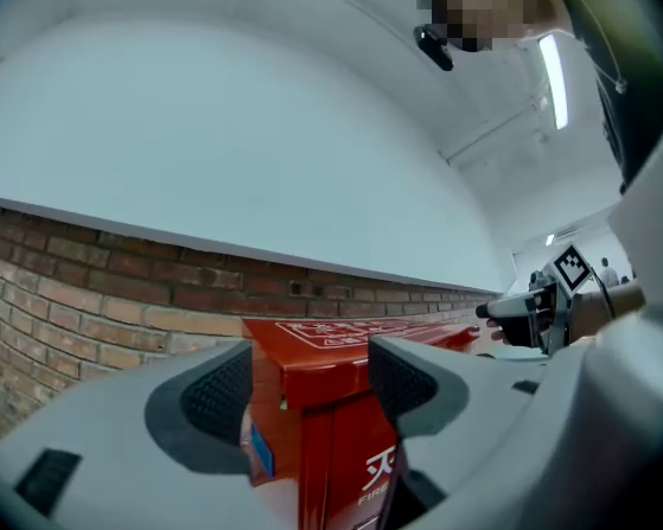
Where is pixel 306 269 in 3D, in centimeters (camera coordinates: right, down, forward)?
(-7.7, 1.5, 55.2)

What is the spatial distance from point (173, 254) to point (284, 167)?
367 mm

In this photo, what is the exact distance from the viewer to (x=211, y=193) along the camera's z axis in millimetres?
310

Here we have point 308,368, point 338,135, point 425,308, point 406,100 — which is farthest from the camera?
point 406,100

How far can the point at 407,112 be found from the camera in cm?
139.6

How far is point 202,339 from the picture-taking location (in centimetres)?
35.5

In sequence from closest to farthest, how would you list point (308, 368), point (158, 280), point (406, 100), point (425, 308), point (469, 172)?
point (308, 368), point (158, 280), point (425, 308), point (406, 100), point (469, 172)

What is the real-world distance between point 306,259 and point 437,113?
85.82 inches

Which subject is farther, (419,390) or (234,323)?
(234,323)

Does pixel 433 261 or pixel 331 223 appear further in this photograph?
pixel 433 261

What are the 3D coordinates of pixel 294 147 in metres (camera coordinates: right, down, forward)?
(-0.106, -0.354, 0.465)

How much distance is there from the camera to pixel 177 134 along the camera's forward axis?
27.3 cm

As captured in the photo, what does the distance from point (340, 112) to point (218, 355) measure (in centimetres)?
97.4

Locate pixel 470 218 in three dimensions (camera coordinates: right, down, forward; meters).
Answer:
(1.403, -0.438, 1.546)

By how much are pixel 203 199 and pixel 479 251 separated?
6.816 ft

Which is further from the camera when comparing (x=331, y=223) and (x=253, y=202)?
(x=331, y=223)

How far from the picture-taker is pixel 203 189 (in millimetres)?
301

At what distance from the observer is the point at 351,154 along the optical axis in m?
0.617

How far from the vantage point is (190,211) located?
0.280 metres

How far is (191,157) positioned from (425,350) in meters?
0.503

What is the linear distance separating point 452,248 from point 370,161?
28.85 inches

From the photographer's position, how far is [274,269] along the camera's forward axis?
1.624 ft

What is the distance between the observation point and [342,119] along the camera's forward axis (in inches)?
25.93
